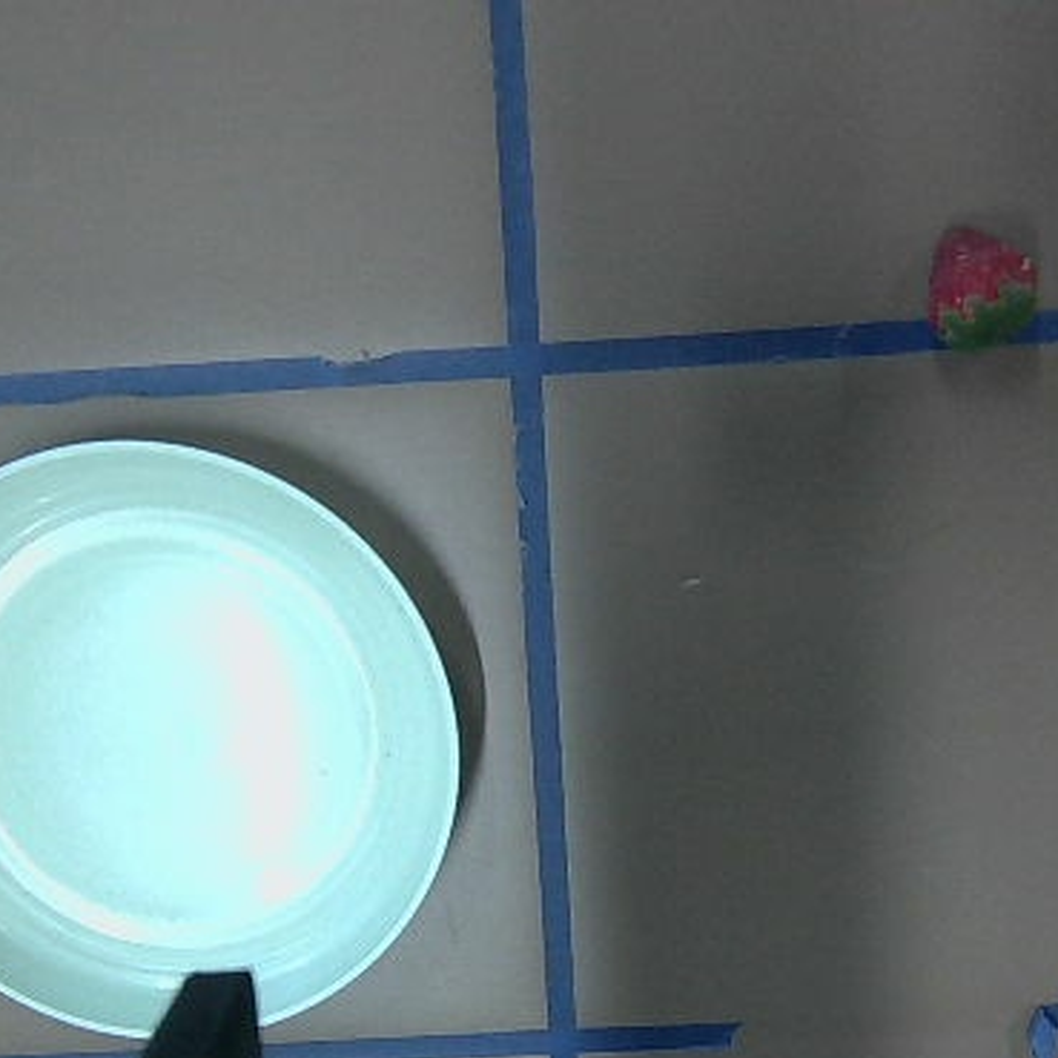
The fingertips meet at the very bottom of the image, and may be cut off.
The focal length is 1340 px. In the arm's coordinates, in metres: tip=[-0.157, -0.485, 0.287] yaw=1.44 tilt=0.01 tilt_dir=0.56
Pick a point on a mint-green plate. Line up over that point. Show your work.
Mint-green plate: at (147, 718)
Where the gripper would land: (610, 613)
Gap right in the image ≈ -0.154 m
Gap up in the image ≈ -0.031 m
Image right, in the arm's axes = (cos(yaw), sin(yaw)) = (cos(1.44), sin(1.44)) = (0.130, 0.991)
Image up, in the arm's axes = (-sin(yaw), cos(yaw)) = (-0.991, 0.130)
Move = gap right × image right + gap up × image up = -0.154 × (0.130, 0.991) + (-0.031) × (-0.991, 0.130) = (0.011, -0.157) m
Target = tip + move = (-0.157, -0.485) + (0.011, -0.157) = (-0.146, -0.642) m
Distance to move = √(0.011² + (-0.157)²) = 0.157 m
Lined up to begin with (within 0.02 m)? 0.157 ≥ 0.02, so no
